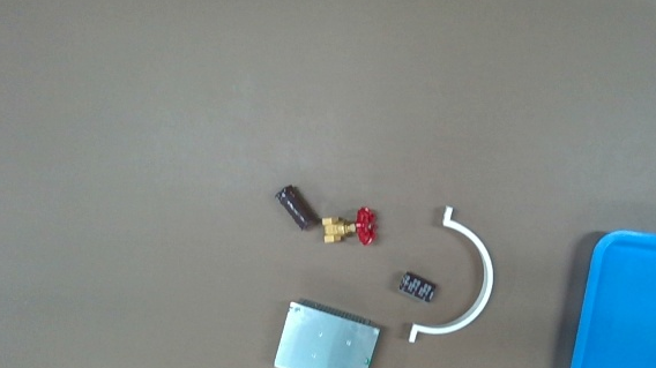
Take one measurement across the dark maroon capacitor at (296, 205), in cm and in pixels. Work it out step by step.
Physical span ~ 6.4 cm
Endpoints: (283, 189), (312, 225)
Apparent span = sqrt((312 - 283)**2 + (225 - 189)**2) = 46 px
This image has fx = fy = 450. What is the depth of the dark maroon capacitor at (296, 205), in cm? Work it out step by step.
Distance = focal length * physical span / apparent span = 450 * 6.4 / 46 = 62.6 cm
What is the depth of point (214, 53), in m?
0.62
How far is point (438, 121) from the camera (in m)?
0.62
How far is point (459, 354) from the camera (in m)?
0.66
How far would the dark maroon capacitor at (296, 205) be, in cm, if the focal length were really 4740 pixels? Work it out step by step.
Distance = focal length * physical span / apparent span = 4740 * 6.4 / 46 = 659.5 cm
